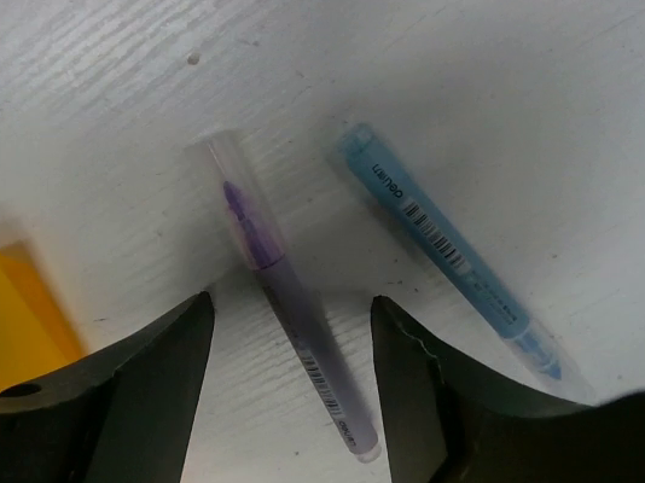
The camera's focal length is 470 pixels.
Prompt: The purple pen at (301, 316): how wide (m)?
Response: Maybe 0.012m.

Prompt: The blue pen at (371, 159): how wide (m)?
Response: Maybe 0.011m.

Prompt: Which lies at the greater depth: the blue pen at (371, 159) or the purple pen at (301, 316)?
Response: The more distant is the purple pen.

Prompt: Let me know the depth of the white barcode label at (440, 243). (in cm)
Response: Maybe 13.8cm.

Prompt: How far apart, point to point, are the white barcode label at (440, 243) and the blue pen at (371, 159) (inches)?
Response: approx 1.3in

